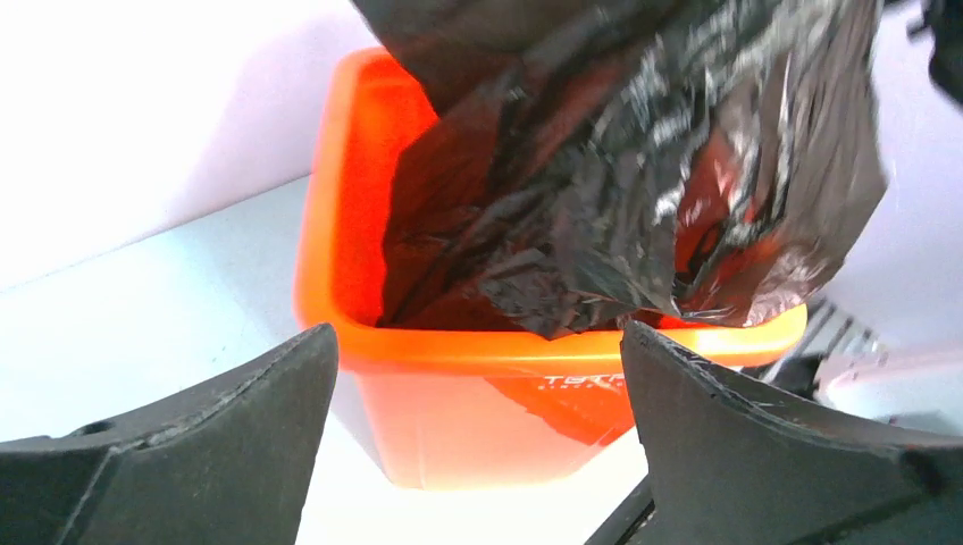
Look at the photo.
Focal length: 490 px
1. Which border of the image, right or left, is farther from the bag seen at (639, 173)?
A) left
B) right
A)
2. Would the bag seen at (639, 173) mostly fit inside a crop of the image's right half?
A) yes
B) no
A)
